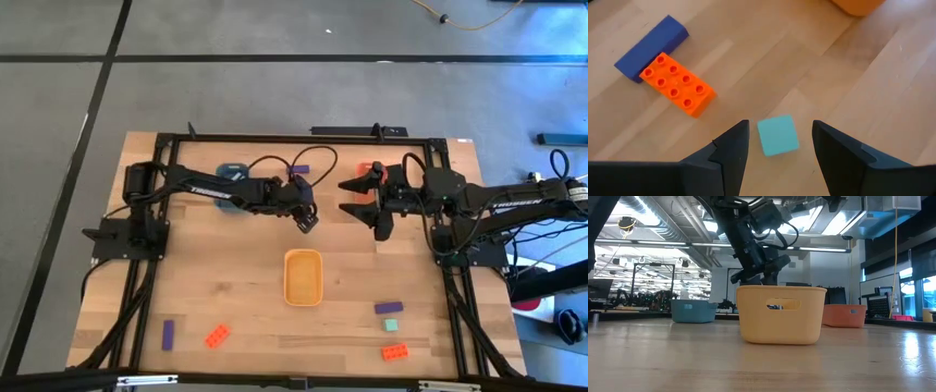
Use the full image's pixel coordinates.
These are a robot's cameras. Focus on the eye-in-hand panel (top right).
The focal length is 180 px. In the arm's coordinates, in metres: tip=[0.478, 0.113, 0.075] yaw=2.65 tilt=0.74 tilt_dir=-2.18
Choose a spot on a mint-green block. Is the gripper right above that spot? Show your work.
Mint-green block: at (777, 134)
Spot straight below the gripper: (770, 140)
Error right in the image ≈ 0.006 m
Error up in the image ≈ 0.004 m
Image right, in the arm's axes = (cos(yaw), sin(yaw)) = (cos(2.65), sin(2.65)) = (-0.882, 0.472)
Image up, in the arm's axes = (-sin(yaw), cos(yaw)) = (-0.472, -0.882)
Move = error right * image right + error up * image up = 0.006 * (-0.882, 0.472) + 0.004 * (-0.472, -0.882) = (-0.007, -0.001) m
Target = tip + move = (0.478, 0.113) + (-0.007, -0.001) = (0.471, 0.112) m
Length of the move = sqrt((-0.007)^2 + (-0.001)^2) = 0.007 m
Lined up (within 0.02 m)? 0.007 < 0.02, so yes
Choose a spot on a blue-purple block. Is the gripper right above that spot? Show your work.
Blue-purple block: at (650, 48)
Spot straight below the gripper: (770, 140)
Error right in the image ≈ -0.121 m
Error up in the image ≈ 0.091 m
Image right, in the arm's axes = (cos(yaw), sin(yaw)) = (cos(2.65), sin(2.65)) = (-0.882, 0.472)
Image up, in the arm's axes = (-sin(yaw), cos(yaw)) = (-0.472, -0.882)
Move = error right * image right + error up * image up = -0.121 * (-0.882, 0.472) + 0.091 * (-0.472, -0.882) = (0.064, -0.137) m
Target = tip + move = (0.478, 0.113) + (0.064, -0.137) = (0.542, -0.024) m
Length of the move = sqrt(0.064^2 + (-0.137)^2) = 0.151 m
Lined up (within 0.02 m)? 0.151 >= 0.02, so no
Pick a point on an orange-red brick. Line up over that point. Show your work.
Orange-red brick: at (678, 84)
Spot straight below the gripper: (770, 140)
Error right in the image ≈ -0.087 m
Error up in the image ≈ 0.053 m
Image right, in the arm's axes = (cos(yaw), sin(yaw)) = (cos(2.65), sin(2.65)) = (-0.882, 0.472)
Image up, in the arm's axes = (-sin(yaw), cos(yaw)) = (-0.472, -0.882)
Move = error right * image right + error up * image up = -0.087 * (-0.882, 0.472) + 0.053 * (-0.472, -0.882) = (0.052, -0.088) m
Target = tip + move = (0.478, 0.113) + (0.052, -0.088) = (0.530, 0.025) m
Length of the move = sqrt(0.052^2 + (-0.088)^2) = 0.102 m
Lined up to begin with (within 0.02 m)? 0.102 >= 0.02, so no
